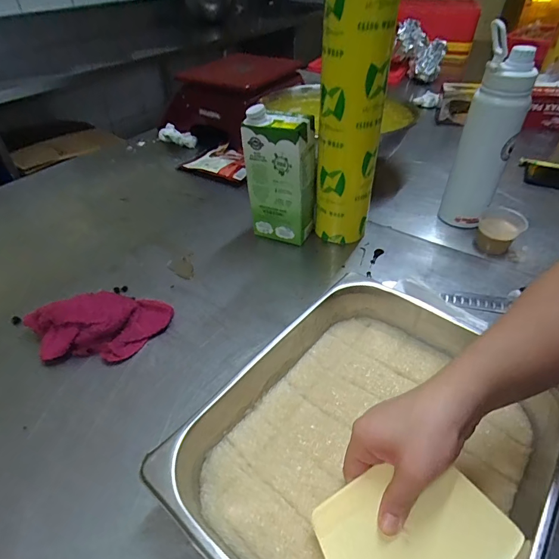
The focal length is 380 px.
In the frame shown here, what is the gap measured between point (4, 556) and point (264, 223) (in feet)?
1.66

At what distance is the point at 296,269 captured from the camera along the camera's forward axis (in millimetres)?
611

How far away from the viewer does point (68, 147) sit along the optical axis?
1.76 m

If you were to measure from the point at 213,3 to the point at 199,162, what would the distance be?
2.07 meters

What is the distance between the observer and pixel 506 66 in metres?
0.56

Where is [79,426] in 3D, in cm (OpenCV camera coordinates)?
(-21.7, 16.0, 41.0)

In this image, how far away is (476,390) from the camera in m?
0.27

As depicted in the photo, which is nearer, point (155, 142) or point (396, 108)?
point (396, 108)

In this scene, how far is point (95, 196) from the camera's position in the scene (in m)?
0.76

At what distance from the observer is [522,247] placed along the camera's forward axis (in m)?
0.66

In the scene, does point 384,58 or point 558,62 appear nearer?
point 384,58

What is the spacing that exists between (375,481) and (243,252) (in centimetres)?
41.9

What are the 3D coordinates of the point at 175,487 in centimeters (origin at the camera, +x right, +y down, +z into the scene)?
(-8.0, 15.9, 29.0)

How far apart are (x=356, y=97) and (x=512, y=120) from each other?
294 millimetres

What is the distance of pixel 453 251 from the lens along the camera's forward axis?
63.6cm

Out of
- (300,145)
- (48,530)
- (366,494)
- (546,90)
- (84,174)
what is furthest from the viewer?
(546,90)

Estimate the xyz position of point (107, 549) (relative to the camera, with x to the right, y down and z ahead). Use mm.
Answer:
(-147, 230, 323)

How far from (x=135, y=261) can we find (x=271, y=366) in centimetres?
33.4

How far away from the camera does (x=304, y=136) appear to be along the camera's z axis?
21.05 inches

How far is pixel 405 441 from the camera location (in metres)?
0.27

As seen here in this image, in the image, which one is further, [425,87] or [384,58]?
[425,87]

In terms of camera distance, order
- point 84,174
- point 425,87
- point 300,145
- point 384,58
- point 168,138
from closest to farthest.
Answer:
point 384,58
point 300,145
point 84,174
point 168,138
point 425,87

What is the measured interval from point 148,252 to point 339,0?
0.44 meters
